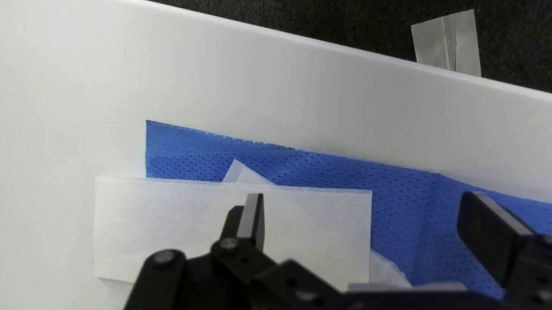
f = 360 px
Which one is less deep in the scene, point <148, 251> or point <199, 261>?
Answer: Point <199, 261>
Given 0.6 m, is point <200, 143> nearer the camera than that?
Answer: Yep
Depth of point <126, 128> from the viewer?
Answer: 0.262 m
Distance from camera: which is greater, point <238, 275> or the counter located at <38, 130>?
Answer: The counter located at <38, 130>
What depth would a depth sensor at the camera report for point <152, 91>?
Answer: 0.248 m
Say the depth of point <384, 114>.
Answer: 0.193 m
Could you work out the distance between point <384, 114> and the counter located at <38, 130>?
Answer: 0.272 m
